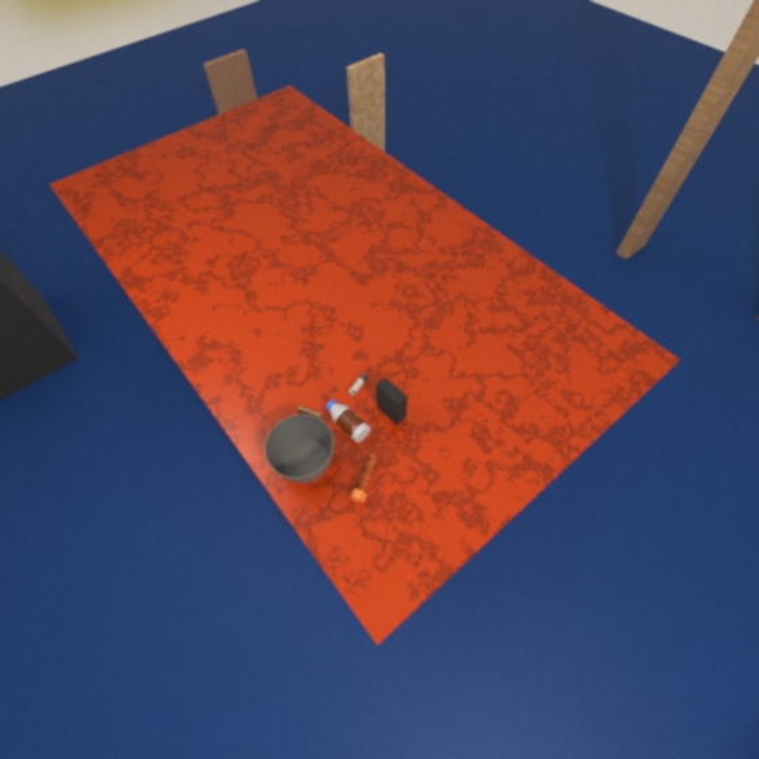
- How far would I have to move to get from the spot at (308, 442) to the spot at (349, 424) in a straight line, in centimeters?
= 11.1
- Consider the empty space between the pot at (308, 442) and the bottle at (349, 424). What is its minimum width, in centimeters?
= 4.6
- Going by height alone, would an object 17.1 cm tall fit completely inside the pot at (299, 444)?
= nope
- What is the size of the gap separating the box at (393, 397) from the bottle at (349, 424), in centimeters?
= 5.8
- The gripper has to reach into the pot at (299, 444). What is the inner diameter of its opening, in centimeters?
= 14.7
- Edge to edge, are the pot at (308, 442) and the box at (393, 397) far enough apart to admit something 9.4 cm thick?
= yep
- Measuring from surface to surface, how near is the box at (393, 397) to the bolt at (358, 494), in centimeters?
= 10.2
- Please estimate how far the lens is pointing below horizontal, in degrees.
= 58
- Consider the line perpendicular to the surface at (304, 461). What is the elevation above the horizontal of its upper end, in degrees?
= 90
